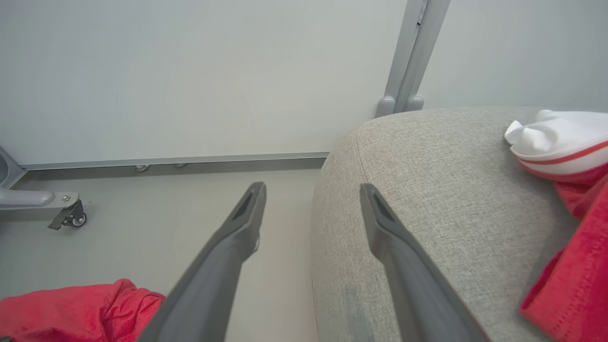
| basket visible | no |
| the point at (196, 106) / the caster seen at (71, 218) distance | 15.2 in |
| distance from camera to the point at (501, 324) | 4.5 in |
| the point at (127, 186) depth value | 25.0 in |
